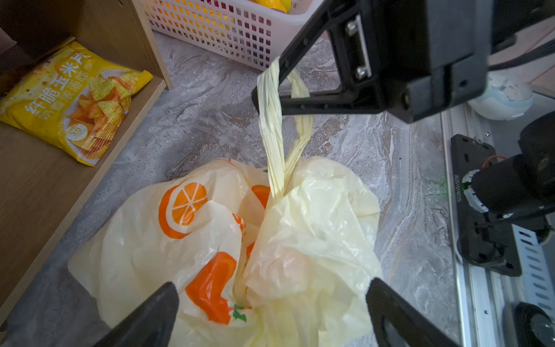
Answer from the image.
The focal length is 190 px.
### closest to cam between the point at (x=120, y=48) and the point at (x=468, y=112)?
the point at (x=120, y=48)

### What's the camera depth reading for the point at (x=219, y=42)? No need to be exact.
approximately 310 mm

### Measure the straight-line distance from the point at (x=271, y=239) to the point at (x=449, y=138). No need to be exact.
approximately 383 mm

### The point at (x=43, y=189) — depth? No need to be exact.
approximately 205 mm

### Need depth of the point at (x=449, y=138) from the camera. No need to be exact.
approximately 330 mm

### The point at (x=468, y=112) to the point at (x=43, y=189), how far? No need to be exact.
approximately 644 mm

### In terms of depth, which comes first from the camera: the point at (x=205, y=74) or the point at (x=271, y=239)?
the point at (x=271, y=239)

